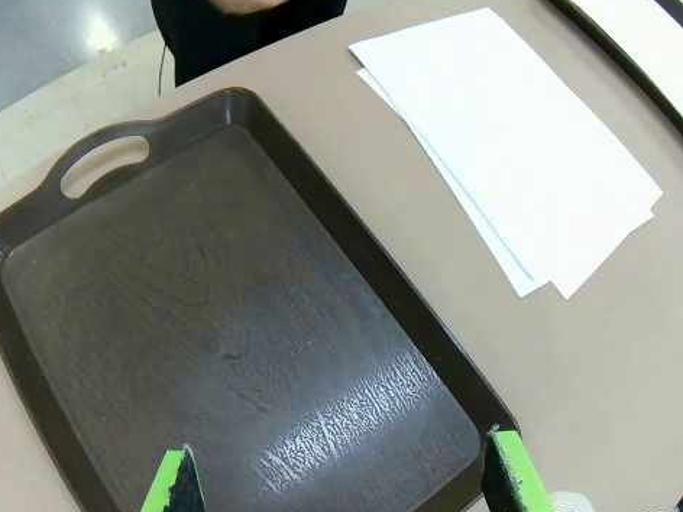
Question: Of the two, point (16,126) and point (614,368), which is closest to the camera? Answer in a sentence.
Answer: Point (614,368) sits closer.

Question: Of the two, point (277,479) and point (300,90), which is closest to the camera? Answer in a sentence.
Answer: Point (277,479) sits closer.

Question: Work out how far point (361,437) is from point (300,90). Tell me briefly.
Answer: Just about 12.6 inches.

Question: How much distance separates the camera from point (369,385)? Tell me briefly.
Answer: Approximately 14.9 inches.

Question: the depth at point (361,437)? Tell me briefly.
Answer: About 14.2 inches.

